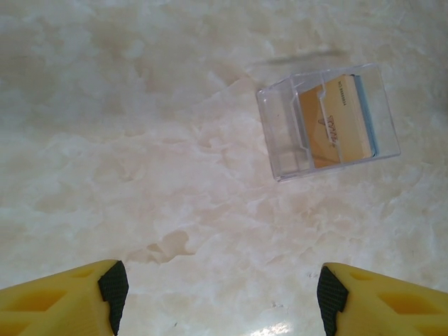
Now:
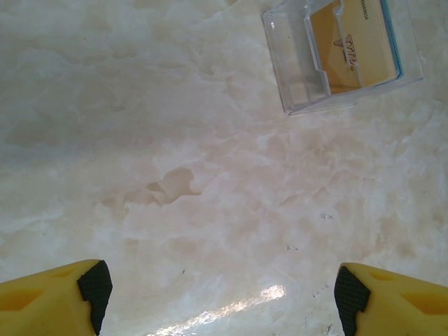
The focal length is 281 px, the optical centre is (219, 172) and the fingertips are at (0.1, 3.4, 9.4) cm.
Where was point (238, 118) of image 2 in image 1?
[231, 186]
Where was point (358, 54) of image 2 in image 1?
[338, 133]
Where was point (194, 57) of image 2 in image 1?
[194, 132]
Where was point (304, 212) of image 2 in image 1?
[290, 271]
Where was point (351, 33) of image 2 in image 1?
[332, 115]
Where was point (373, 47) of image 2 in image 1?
[351, 130]
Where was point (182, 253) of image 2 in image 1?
[175, 307]
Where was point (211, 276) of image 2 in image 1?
[200, 329]
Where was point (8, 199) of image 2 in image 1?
[30, 258]
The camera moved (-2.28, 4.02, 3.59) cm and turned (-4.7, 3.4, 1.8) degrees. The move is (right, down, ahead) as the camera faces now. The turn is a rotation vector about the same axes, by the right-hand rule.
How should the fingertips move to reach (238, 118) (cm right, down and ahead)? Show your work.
Same point in image 1: (231, 186)
Lens distortion: small
Corrected for the turn = (231, 186) rotated by (4.7, -3.4, -1.8) degrees = (214, 163)
Disparity in y = 163 - 118 = 45 px
Pixels from centre = 163 - 172 = -9 px
Depth = (focal length * move down - pixels from centre * move ahead) / disparity = (281 * 4.02 - (-9) * 3.59) / 45 = (1129.62 - (-32.31)) / 45 = 1161.93 / 45 = 25.8 cm
Right of the camera = (x - centre x) * depth / focal length = (238 - 219) * 25.8 / 281 = 1.7 cm
Down from the camera = (y - centre y) * depth / focal length = (118 - 172) * 25.8 / 281 = -5.0 cm
Offset = (right, down, depth) - fingertips = (1.7, -5.0, 25.8) - (0.1, 3.4, 9.4) = (1.6, -8.4, 16.4) cm
Would the fingertips close on that exact spot? no
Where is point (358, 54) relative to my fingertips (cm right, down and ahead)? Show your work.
Same point in image 1: (338, 133)
Lens distortion: small
Corrected for the turn = (338, 133) rotated by (4.7, -3.4, -1.8) degrees = (319, 107)
Disparity in y = 107 - 54 = 53 px
Pixels from centre = 107 - 172 = -65 px
Depth = (focal length * move down - pixels from centre * move ahead) / disparity = (281 * 4.02 - (-65) * 3.59) / 53 = (1129.62 - (-233.35)) / 53 = 1362.97 / 53 = 25.7 cm
Right of the camera ≈ 12.9 cm
Down from the camera ≈ -11.0 cm
Offset = (right, down, depth) - fingertips = (12.9, -11.0, 25.7) - (0.1, 3.4, 9.4) = (12.8, -14.4, 16.3) cm
Would the fingertips close on that exact spot? no
